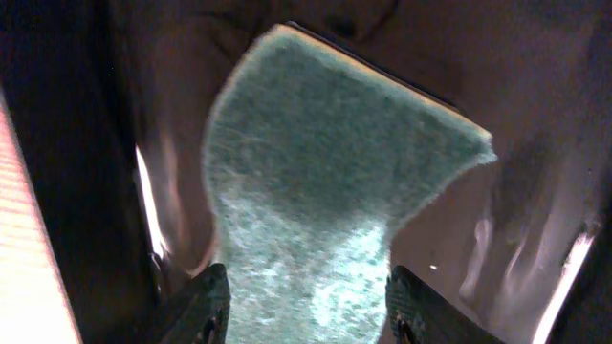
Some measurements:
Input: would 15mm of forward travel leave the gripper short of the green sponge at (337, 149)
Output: yes
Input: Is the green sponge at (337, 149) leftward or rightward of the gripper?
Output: right
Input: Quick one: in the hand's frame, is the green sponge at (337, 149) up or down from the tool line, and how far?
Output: up by 31mm
